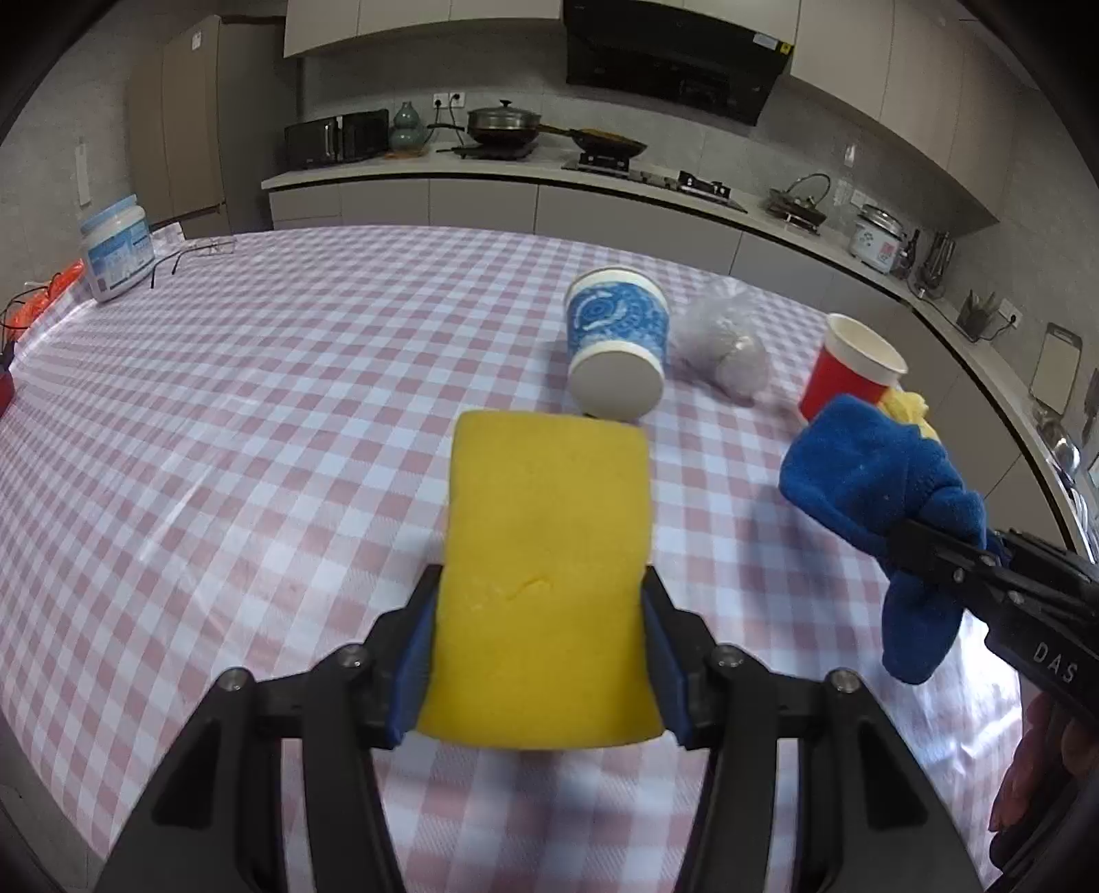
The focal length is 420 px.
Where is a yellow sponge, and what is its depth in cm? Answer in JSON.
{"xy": [540, 637], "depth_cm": 9.7}
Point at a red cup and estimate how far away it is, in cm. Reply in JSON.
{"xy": [856, 360], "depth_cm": 20.5}
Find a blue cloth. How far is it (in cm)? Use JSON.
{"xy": [860, 472], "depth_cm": 14.0}
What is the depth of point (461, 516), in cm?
11.1
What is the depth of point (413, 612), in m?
0.09
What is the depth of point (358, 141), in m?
1.37
